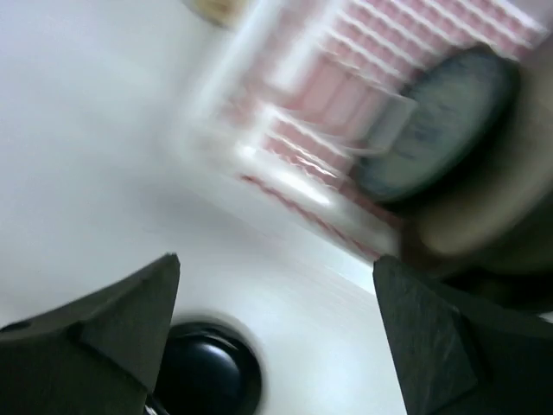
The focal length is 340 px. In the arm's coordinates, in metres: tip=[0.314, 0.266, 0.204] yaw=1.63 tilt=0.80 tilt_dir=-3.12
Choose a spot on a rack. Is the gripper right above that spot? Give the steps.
Rack: at (321, 97)
Spot straight below the gripper: (272, 220)
Offset right in the image ≈ 0.045 m
Offset up in the image ≈ 0.116 m
Image right, in the arm's axes = (cos(yaw), sin(yaw)) = (cos(1.63), sin(1.63)) = (-0.059, 0.998)
Image up, in the arm's axes = (-sin(yaw), cos(yaw)) = (-0.998, -0.059)
Move = offset right × image right + offset up × image up = 0.045 × (-0.059, 0.998) + 0.116 × (-0.998, -0.059) = (-0.118, 0.038) m
Target = tip + move = (0.314, 0.266) + (-0.118, 0.038) = (0.196, 0.304) m
Length of the move = √((-0.118)² + 0.038²) = 0.124 m
Lined up (within 0.02 m)? 0.124 ≥ 0.02, so no
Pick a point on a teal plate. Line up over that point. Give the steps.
Teal plate: at (439, 121)
Spot straight below the gripper: (272, 220)
Offset right in the image ≈ 0.126 m
Offset up in the image ≈ 0.083 m
Image right, in the arm's axes = (cos(yaw), sin(yaw)) = (cos(1.63), sin(1.63)) = (-0.059, 0.998)
Image up, in the arm's axes = (-sin(yaw), cos(yaw)) = (-0.998, -0.059)
Move = offset right × image right + offset up × image up = 0.126 × (-0.059, 0.998) + 0.083 × (-0.998, -0.059) = (-0.090, 0.121) m
Target = tip + move = (0.314, 0.266) + (-0.090, 0.121) = (0.224, 0.387) m
Length of the move = √((-0.090)² + 0.121²) = 0.151 m
Lined up to begin with (within 0.02 m)? 0.151 ≥ 0.02, so no
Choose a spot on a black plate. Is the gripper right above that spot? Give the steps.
Black plate: at (206, 373)
Spot straight below the gripper: (272, 220)
Offset right in the image ≈ -0.075 m
Offset up in the image ≈ -0.165 m
Image right, in the arm's axes = (cos(yaw), sin(yaw)) = (cos(1.63), sin(1.63)) = (-0.059, 0.998)
Image up, in the arm's axes = (-sin(yaw), cos(yaw)) = (-0.998, -0.059)
Move = offset right × image right + offset up × image up = -0.075 × (-0.059, 0.998) + (-0.165) × (-0.998, -0.059) = (0.169, -0.065) m
Target = tip + move = (0.314, 0.266) + (0.169, -0.065) = (0.483, 0.201) m
Length of the move = √(0.169² + (-0.065)²) = 0.181 m
Lined up (within 0.02 m)? 0.181 ≥ 0.02, so no
